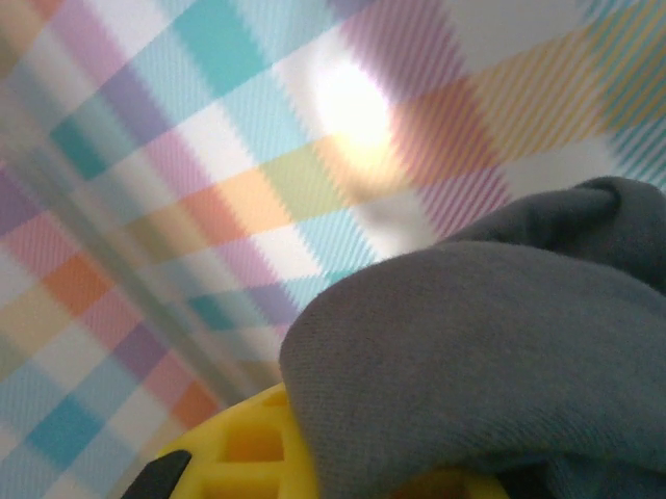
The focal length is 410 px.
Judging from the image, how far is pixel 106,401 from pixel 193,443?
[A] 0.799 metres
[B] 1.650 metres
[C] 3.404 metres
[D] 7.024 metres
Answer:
[A]
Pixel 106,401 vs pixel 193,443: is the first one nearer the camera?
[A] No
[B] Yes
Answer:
[A]
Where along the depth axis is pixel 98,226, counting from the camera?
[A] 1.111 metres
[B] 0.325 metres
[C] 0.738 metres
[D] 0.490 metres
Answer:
[C]
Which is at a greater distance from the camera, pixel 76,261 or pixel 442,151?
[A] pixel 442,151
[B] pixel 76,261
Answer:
[B]
